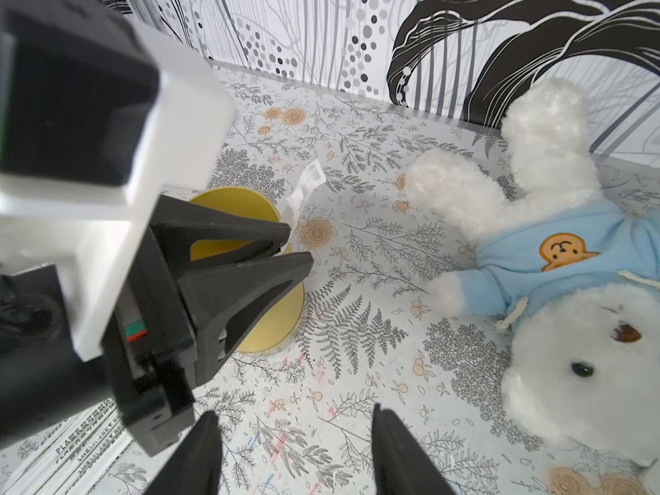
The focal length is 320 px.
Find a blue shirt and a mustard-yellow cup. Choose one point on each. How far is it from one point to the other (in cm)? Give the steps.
Blue shirt: pixel (564, 255), depth: about 26.9 cm
Mustard-yellow cup: pixel (249, 200), depth: about 28.5 cm
Offset in the image plane: about 27.3 cm
Depth offset = 28.5 - 26.9 = 1.6 cm
Straight-line distance = sqrt(offset in the image plane^2 + depth offset^2) = sqrt(27.3^2 + 1.6^2) = 27.3 cm
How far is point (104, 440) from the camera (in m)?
0.348
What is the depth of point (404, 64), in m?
0.481
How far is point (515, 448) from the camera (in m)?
0.289
